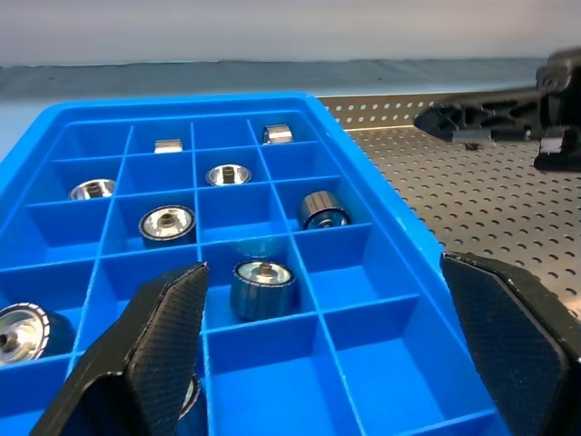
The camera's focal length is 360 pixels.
Taking the point at [132, 361] as the reference, the point at [132, 166] is farther away by 20.4 cm.
From the camera's viewpoint, the farther of the point at [170, 50] and the point at [429, 289] is the point at [170, 50].
The point at [380, 126] is at a depth of 43.5 cm.
The camera sees the point at [357, 351] at a depth of 18.4 cm.
From the look of it, the point at [369, 81] is 54.8 cm from the camera.
